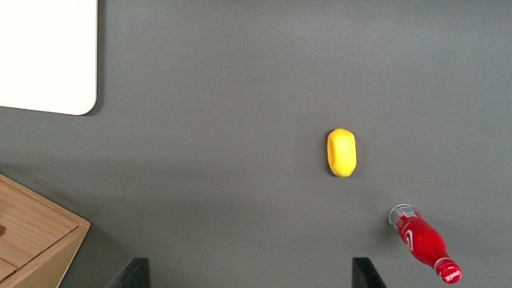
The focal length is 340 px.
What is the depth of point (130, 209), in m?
0.628
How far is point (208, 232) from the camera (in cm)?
63.6
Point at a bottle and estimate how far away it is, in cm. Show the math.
Pixel: (426, 243)
Endpoints: (414, 255), (437, 233)
Apparent size = √((437 - 414)² + (255 - 233)²) = 32 px
Actual size ≈ 5.0 cm
Depth = focal length · actual size / apparent size = 340 · 5.0 / 32 = 53.1 cm
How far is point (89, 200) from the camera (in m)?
0.625
